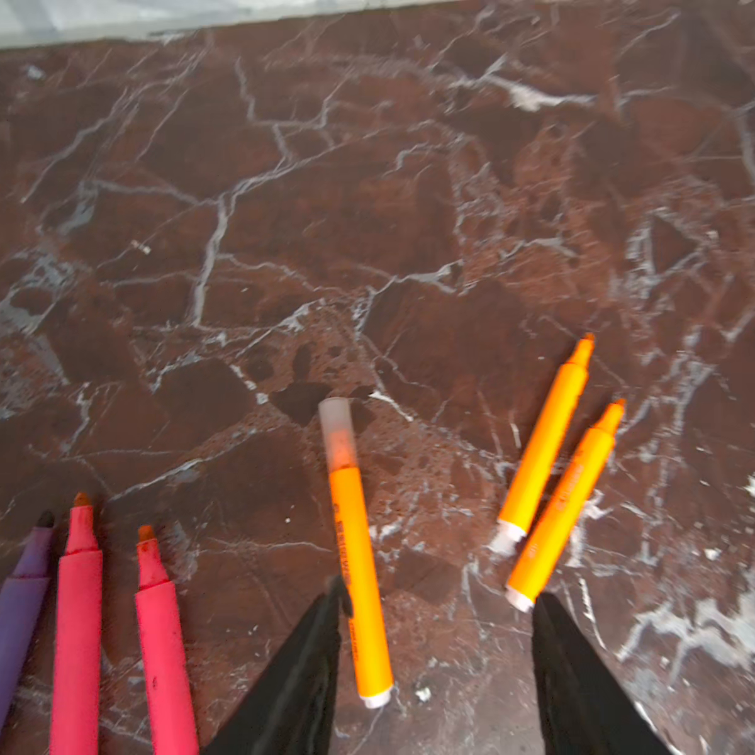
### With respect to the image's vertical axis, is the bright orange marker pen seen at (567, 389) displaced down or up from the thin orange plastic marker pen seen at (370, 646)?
Up

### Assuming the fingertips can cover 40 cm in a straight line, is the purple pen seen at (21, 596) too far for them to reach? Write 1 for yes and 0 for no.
0

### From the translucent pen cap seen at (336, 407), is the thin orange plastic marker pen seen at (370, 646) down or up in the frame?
Down

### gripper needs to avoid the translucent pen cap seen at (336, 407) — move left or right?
Right

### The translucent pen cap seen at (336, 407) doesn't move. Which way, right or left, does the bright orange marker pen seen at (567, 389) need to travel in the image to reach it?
Left

